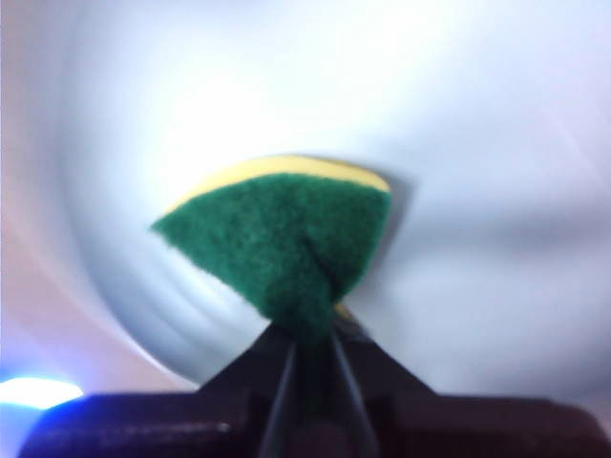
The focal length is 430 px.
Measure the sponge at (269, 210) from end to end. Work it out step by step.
True size ≈ 6.1 cm
Edge pixels: (216, 174), (362, 274)
Apparent size = √((362 - 216)² + (274 - 174)²) = 177 px
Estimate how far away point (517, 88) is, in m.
0.124
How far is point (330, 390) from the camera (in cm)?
10.5
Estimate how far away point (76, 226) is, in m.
0.168
